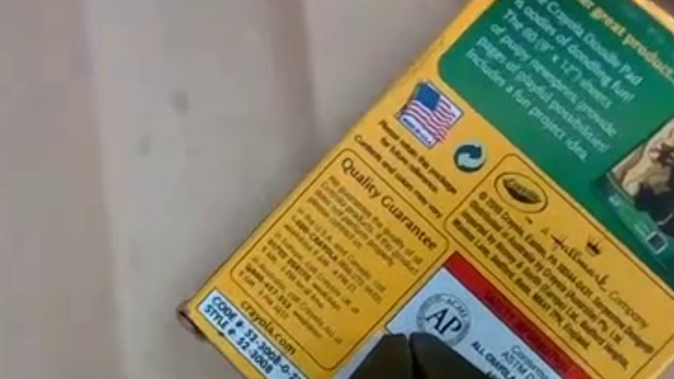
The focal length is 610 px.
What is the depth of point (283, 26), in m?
0.12
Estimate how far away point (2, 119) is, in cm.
12.2
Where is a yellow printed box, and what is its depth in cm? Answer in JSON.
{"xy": [587, 168], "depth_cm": 10.3}
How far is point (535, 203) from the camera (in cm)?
10.4
